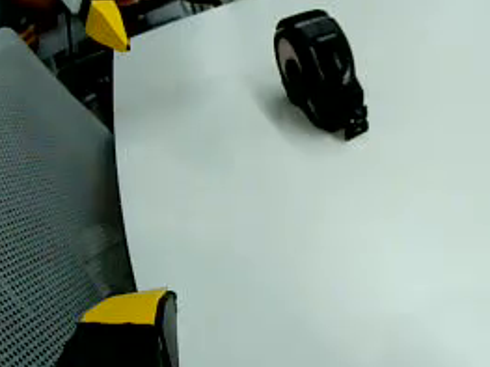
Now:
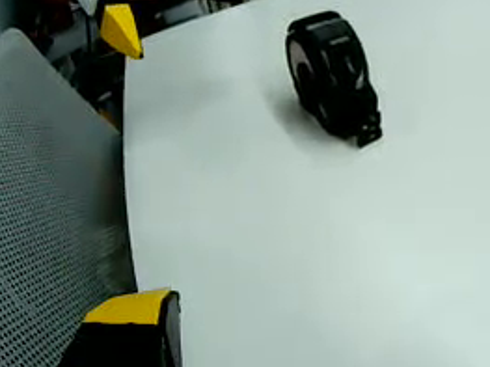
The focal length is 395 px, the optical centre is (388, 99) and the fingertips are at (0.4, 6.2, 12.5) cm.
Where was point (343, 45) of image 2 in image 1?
[331, 42]
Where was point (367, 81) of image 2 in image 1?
[354, 76]
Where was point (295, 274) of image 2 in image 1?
[289, 265]
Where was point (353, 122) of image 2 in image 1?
[340, 116]
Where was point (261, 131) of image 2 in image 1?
[251, 127]
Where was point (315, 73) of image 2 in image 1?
[304, 69]
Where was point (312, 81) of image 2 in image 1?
[300, 76]
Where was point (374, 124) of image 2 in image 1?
[360, 118]
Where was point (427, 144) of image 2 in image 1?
[415, 140]
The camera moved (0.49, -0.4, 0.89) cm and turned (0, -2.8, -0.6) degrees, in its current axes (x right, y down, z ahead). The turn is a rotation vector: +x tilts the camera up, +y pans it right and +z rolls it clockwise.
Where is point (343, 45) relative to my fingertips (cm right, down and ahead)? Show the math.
In image 1: (331, 42)
Lens distortion: small
With the camera's turn undone = (331, 42) rotated by (0, 2.8, 0.6) degrees = (351, 42)
Parallax in x = 351 − 343 = 8 px, too small to triangulate
Estimated depth ≈ 29.8 cm
Right of the camera = (x − centre x) × depth ÷ focal length = (343 − 388) × 29.8 ÷ 395 = -3.4 cm
Down from the camera = (y − centre y) × depth ÷ focal length = (45 − 99) × 29.8 ÷ 395 = -4.1 cm
Offset = (right, down, depth) − fingertips = (-3.4, -4.1, 29.8) − (0.4, 6.2, 12.5) = (-3.8, -10.3, 17.3) cm
Between the fingers? no
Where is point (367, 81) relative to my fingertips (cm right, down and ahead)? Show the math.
In image 1: (354, 76)
Lens distortion: small
With the camera's turn undone = (354, 76) rotated by (0, 2.8, 0.6) degrees = (374, 76)
Parallax in x = 374 − 367 = 7 px, too small to triangulate
Estimated depth ≈ 30.5 cm
Right of the camera = (x − centre x) × depth ÷ focal length = (367 − 388) × 30.5 ÷ 395 = -1.6 cm
Down from the camera = (y − centre y) × depth ÷ focal length = (81 − 99) × 30.5 ÷ 395 = -1.4 cm
Offset = (right, down, depth) − fingertips = (-1.6, -1.4, 30.5) − (0.4, 6.2, 12.5) = (-2.0, -7.6, 18.0) cm
Between the fingers? no
